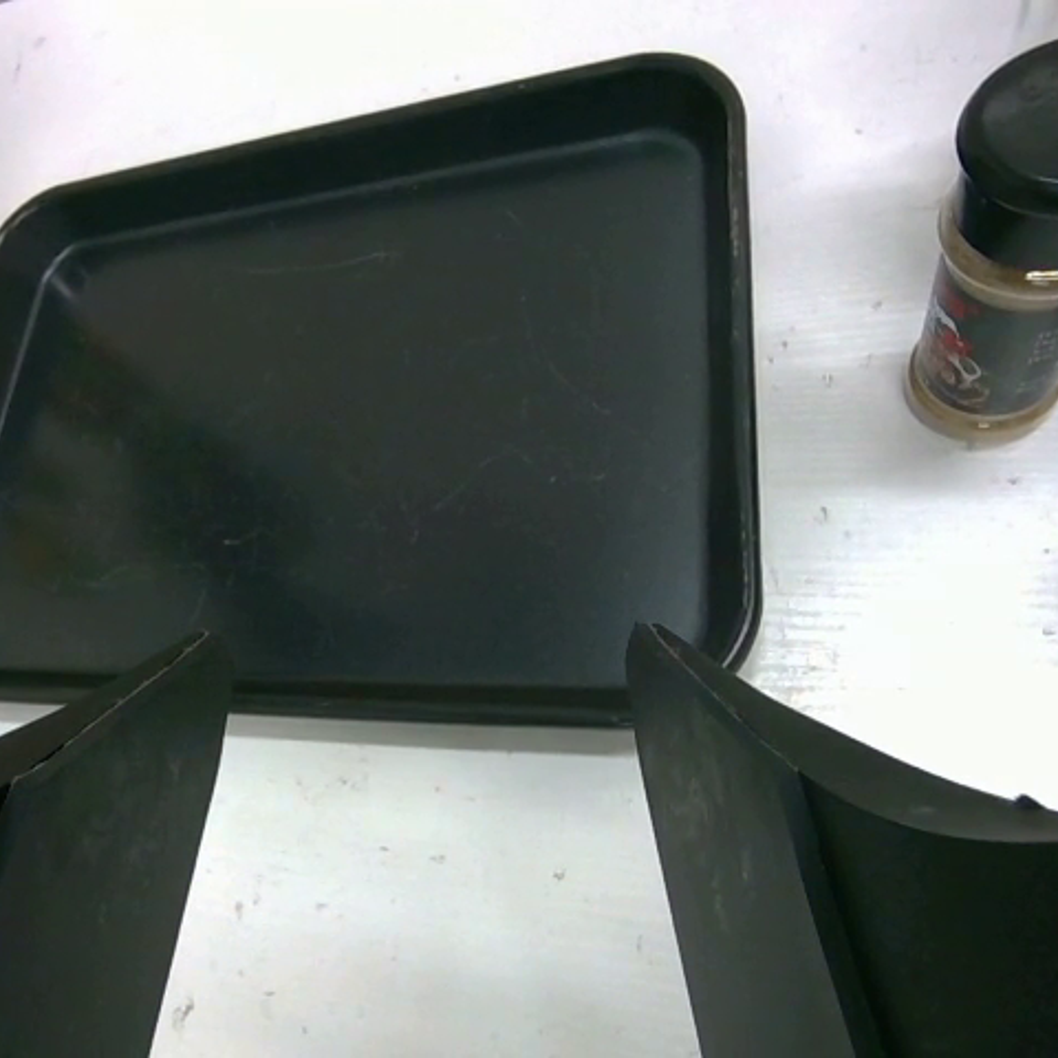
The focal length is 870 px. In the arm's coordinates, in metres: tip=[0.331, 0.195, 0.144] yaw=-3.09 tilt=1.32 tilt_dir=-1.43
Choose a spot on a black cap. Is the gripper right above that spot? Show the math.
Black cap: at (1056, 133)
Where the gripper would land: (589, 766)
Error right in the picture ≈ 0.123 m
Error up in the picture ≈ 0.090 m
Picture right, in the arm's axes = (cos(yaw), sin(yaw)) = (cos(-3.09), sin(-3.09)) = (-0.999, -0.052)
Picture up, in the arm's axes = (-sin(yaw), cos(yaw)) = (0.052, -0.999)
Move = error right × picture right + error up × picture up = 0.123 × (-0.999, -0.052) + 0.090 × (0.052, -0.999) = (-0.118, -0.096) m
New position = tip + move = (0.331, 0.195) + (-0.118, -0.096) = (0.213, 0.099) m
Length of the move = √((-0.118)² + (-0.096)²) = 0.152 m
Lined up (within 0.02 m)? 0.152 ≥ 0.02, so no
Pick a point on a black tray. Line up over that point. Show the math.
Black tray: at (375, 397)
Where the gripper would land: (589, 766)
Error right in the picture ≈ -0.068 m
Error up in the picture ≈ 0.141 m
Picture right, in the arm's axes = (cos(yaw), sin(yaw)) = (cos(-3.09), sin(-3.09)) = (-0.999, -0.052)
Picture up, in the arm's axes = (-sin(yaw), cos(yaw)) = (0.052, -0.999)
Move = error right × picture right + error up × picture up = -0.068 × (-0.999, -0.052) + 0.141 × (0.052, -0.999) = (0.075, -0.137) m
New position = tip + move = (0.331, 0.195) + (0.075, -0.137) = (0.406, 0.058) m
Length of the move = √(0.075² + (-0.137)²) = 0.156 m
Lined up before moving (within 0.02 m)? 0.156 ≥ 0.02, so no
